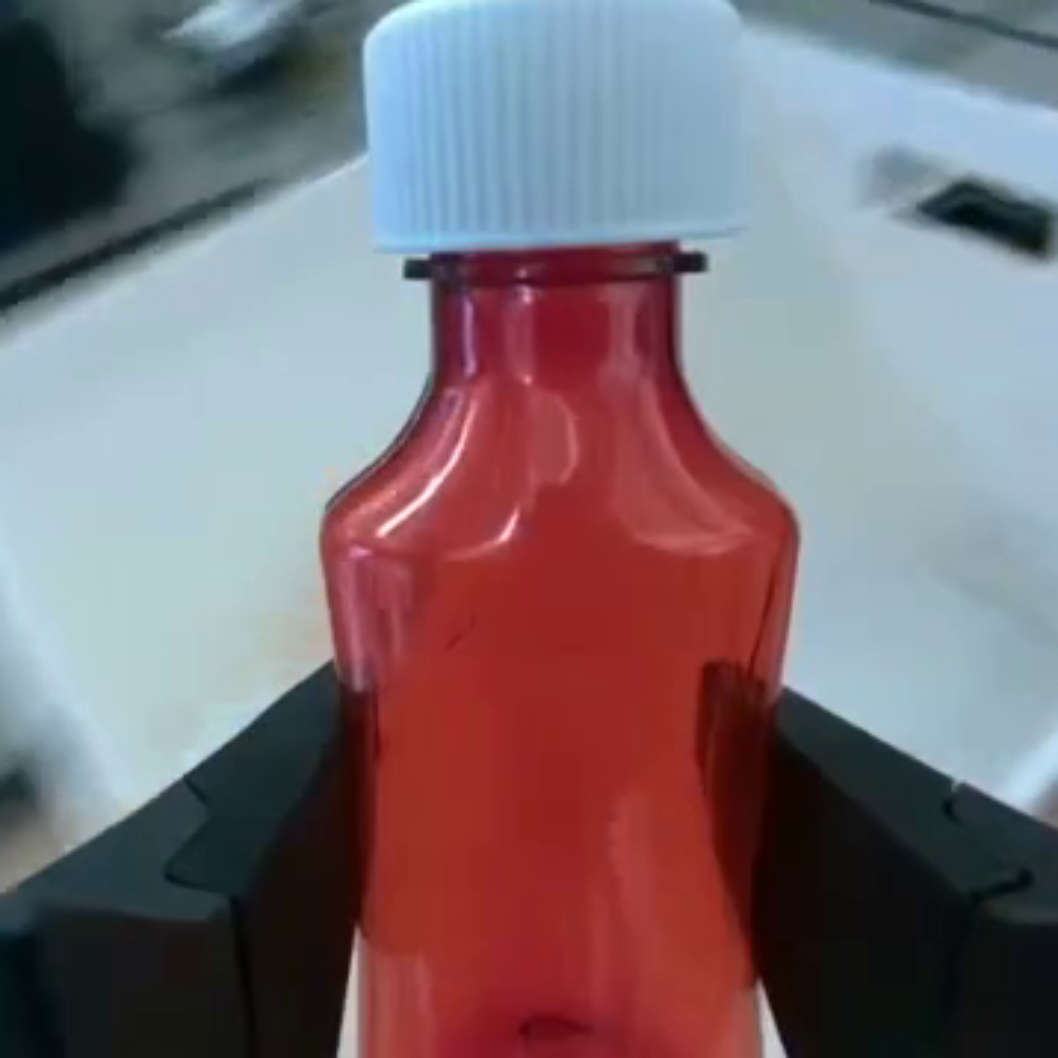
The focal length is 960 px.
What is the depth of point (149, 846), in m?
0.064
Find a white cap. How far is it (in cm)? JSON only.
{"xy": [551, 113], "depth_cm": 7.5}
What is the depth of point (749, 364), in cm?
50.3
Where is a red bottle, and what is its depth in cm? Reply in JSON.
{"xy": [554, 645], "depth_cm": 8.1}
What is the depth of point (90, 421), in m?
0.324
